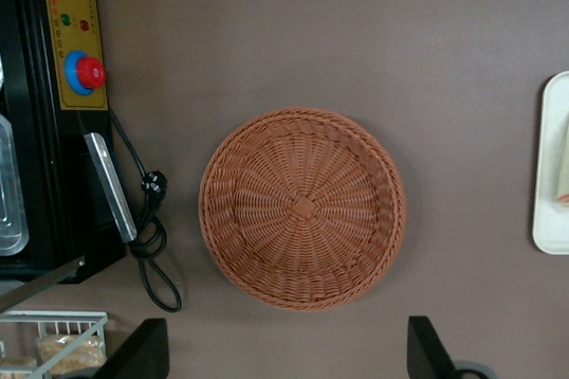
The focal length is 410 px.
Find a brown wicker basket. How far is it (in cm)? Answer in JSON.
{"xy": [301, 192], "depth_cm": 62.0}
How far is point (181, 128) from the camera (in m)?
0.62
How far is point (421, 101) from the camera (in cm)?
59.3
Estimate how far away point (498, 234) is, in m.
0.62
